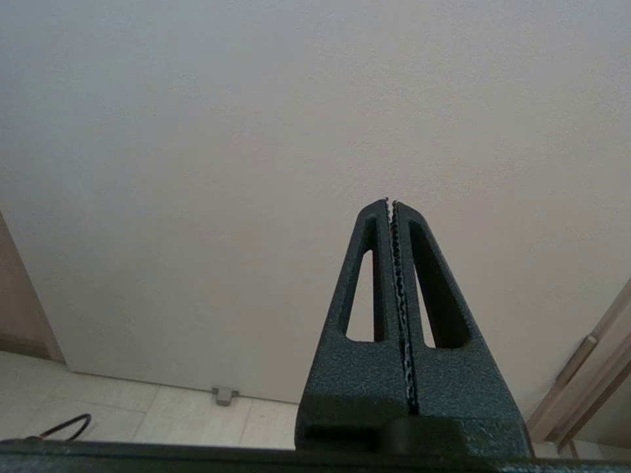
Operator: Compute the depth of the floor door stop at (225, 394) in camera coordinates. No need to be exact.
Robot: around 84 cm
Operator: Which has the lower depth value, the point at (320, 288) or the point at (112, 322)?
Robot: the point at (320, 288)
Operator: Give me the range from the camera to the point at (162, 330). No need to be exact.
Robot: around 77 cm
Operator: Would the point at (394, 71) be more than 70 cm from the camera in this shot? (Y/N)
Robot: N
Operator: What is the depth value of the point at (605, 195)? No need to be exact.
Robot: around 48 cm
Operator: From this vantage point, how far off is the point at (185, 31)? No need to be exact.
Robot: around 45 cm
Operator: Estimate the camera's range to the point at (148, 100). No need to be exact.
Robot: around 51 cm
